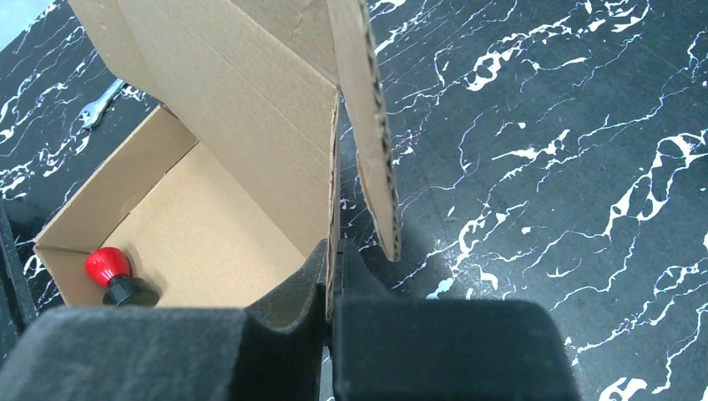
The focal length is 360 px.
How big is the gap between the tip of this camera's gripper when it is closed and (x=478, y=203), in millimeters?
187

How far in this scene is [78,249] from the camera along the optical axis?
15.04 inches

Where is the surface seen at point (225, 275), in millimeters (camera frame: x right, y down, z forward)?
(-123, 68, 345)

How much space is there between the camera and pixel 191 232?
36.9 centimetres

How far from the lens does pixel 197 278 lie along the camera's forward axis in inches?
13.87

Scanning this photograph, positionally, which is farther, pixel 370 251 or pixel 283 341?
pixel 370 251

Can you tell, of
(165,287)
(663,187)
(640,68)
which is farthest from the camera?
(165,287)

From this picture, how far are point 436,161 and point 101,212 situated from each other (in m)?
0.34

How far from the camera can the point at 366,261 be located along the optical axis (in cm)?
31.3

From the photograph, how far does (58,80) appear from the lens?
1.631 ft

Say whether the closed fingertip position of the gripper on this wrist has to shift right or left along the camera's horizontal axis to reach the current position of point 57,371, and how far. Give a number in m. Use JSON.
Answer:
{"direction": "left", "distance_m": 0.017}

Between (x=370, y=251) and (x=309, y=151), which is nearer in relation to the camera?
(x=309, y=151)

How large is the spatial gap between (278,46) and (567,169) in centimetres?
26.3

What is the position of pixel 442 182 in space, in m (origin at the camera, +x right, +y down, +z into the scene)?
(0.076, -0.019, 0.312)

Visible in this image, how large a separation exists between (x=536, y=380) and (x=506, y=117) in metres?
0.32

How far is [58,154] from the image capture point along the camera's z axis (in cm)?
45.8

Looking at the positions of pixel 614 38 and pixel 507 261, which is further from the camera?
pixel 614 38

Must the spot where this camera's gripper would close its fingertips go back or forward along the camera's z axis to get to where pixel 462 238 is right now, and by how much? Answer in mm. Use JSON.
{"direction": "forward", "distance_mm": 147}

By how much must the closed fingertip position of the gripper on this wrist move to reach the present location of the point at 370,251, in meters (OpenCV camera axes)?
(0.021, 0.023, 0.165)

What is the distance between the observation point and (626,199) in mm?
270

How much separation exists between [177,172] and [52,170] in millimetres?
199

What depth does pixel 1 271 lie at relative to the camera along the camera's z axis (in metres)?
0.43

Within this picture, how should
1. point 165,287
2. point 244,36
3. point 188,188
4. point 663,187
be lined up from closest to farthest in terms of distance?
point 244,36 < point 663,187 < point 165,287 < point 188,188

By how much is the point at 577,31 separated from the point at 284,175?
30.1 centimetres

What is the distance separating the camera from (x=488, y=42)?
13.17 inches

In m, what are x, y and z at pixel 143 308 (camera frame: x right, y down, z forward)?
(-0.020, 0.010, 0.033)

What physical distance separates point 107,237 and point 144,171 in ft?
0.30
